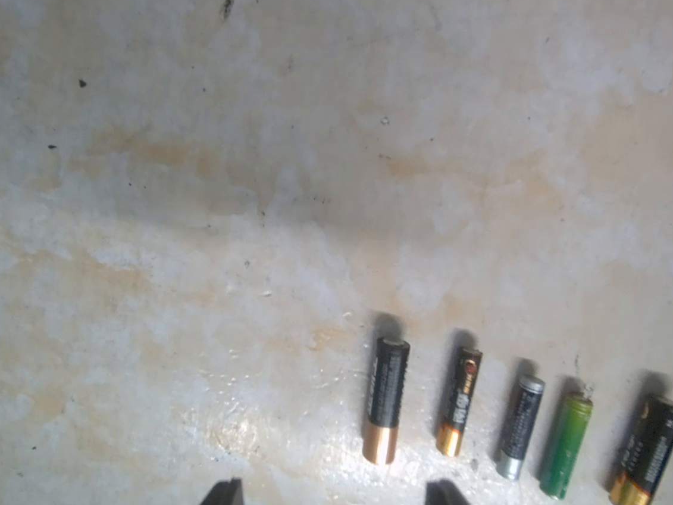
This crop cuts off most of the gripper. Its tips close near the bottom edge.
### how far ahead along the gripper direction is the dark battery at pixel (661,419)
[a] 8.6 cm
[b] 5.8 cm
b

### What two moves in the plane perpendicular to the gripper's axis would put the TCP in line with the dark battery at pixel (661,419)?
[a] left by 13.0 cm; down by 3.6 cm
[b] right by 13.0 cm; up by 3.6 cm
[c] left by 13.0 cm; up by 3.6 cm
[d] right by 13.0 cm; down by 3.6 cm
d

